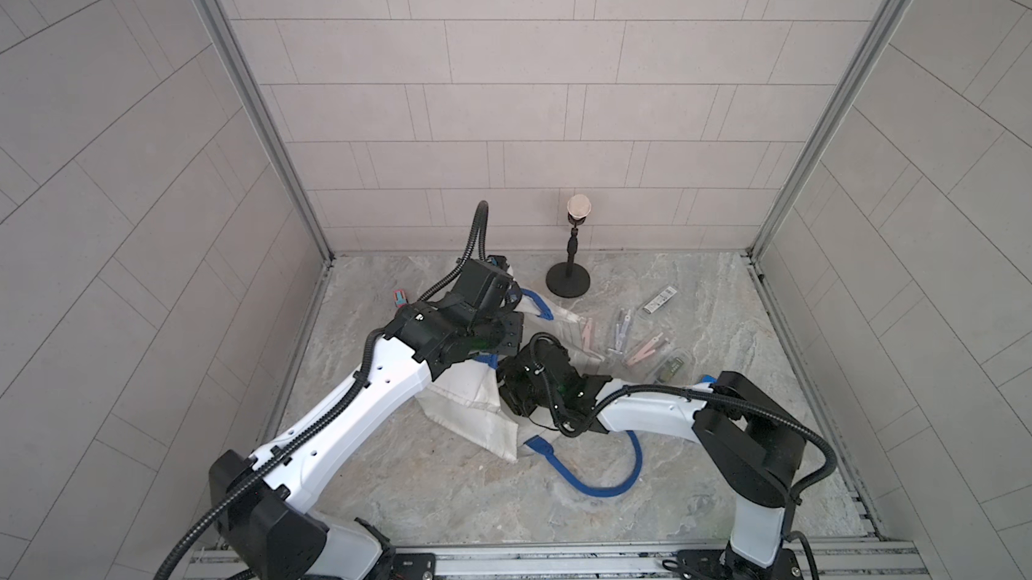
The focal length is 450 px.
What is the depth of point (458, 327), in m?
0.513
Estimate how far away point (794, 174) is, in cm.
106.1
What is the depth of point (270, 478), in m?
0.400
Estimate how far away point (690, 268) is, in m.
1.201
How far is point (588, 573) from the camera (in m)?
0.756
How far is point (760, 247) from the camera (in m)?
1.222
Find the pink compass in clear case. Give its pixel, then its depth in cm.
(643, 352), 101.6 cm
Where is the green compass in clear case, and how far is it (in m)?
(671, 369), 0.981 m
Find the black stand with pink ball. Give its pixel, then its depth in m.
(570, 278), 1.152 m
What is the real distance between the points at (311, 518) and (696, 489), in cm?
66.5
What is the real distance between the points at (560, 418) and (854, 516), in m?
0.586
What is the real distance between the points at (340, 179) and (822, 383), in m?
1.214
